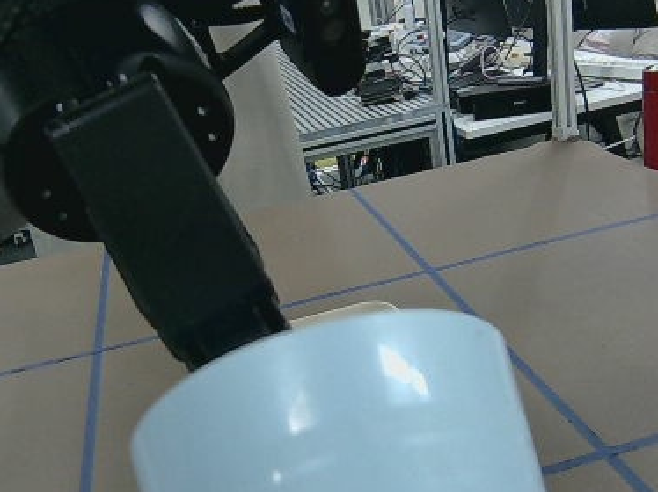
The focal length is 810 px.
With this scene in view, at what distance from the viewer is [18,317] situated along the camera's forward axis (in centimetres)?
106.3

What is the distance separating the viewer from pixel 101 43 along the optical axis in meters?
0.28

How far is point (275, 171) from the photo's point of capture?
1853 millimetres

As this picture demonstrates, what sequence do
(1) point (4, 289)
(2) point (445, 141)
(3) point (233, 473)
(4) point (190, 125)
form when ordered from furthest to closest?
(2) point (445, 141) > (1) point (4, 289) > (4) point (190, 125) > (3) point (233, 473)

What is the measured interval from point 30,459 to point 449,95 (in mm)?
1485

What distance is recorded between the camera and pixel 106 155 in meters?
0.22

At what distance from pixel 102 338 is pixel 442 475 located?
2.778ft

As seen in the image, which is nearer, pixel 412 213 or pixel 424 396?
pixel 424 396

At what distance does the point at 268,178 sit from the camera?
6.097 ft

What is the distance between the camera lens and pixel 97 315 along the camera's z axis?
1025 millimetres

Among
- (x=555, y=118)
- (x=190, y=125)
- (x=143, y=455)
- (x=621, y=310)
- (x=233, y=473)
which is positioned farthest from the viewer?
(x=555, y=118)

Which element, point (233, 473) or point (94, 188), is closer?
point (233, 473)

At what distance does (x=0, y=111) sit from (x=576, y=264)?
30.29 inches

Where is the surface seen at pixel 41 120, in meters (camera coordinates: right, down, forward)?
(-0.094, -0.041, 0.267)

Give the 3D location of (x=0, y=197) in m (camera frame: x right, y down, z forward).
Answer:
(-0.139, -0.020, 0.347)

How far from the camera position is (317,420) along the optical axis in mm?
167

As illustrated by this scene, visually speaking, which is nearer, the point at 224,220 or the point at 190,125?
the point at 224,220

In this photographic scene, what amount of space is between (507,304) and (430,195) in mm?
406

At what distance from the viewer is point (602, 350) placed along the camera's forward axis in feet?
2.45

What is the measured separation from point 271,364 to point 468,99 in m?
2.02

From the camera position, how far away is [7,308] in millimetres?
1096

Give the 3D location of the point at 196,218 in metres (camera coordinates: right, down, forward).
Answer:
(-0.036, -0.007, 0.222)

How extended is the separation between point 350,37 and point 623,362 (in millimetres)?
500
